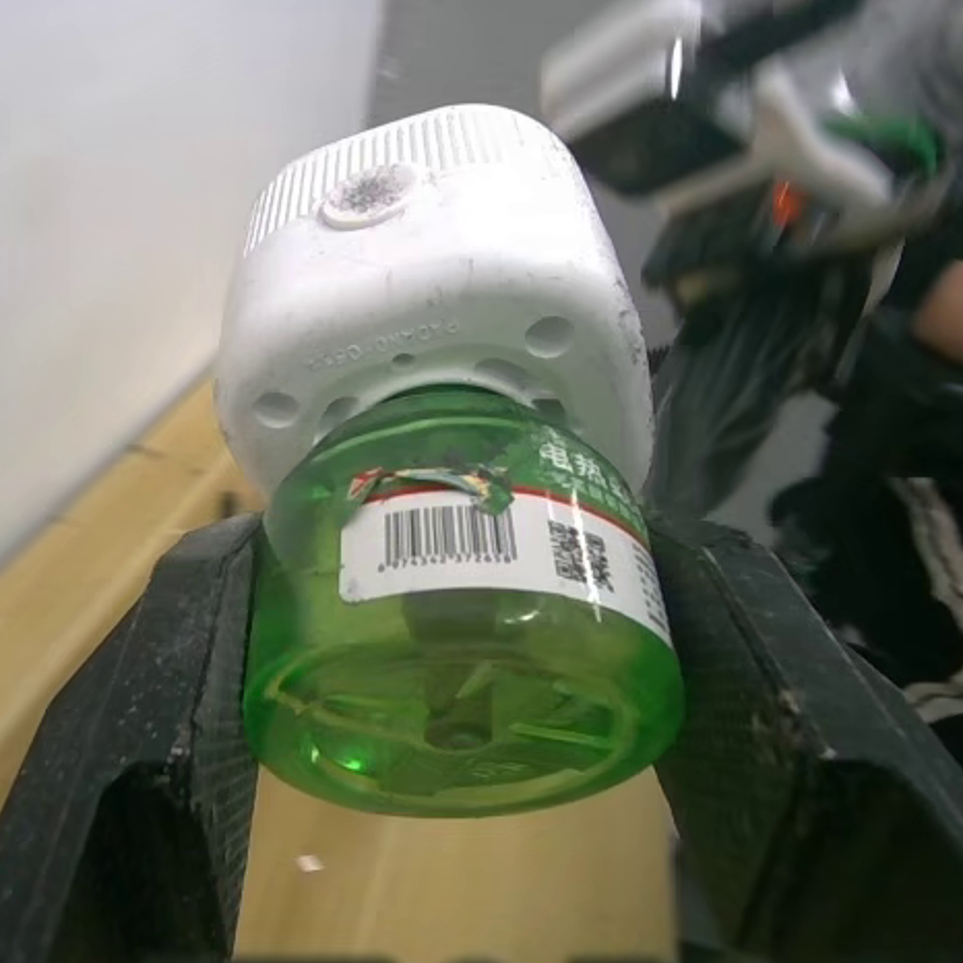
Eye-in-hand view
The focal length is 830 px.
The real width of the green translucent plastic liquid bottle at [461, 654] is roughly 3.5 cm.
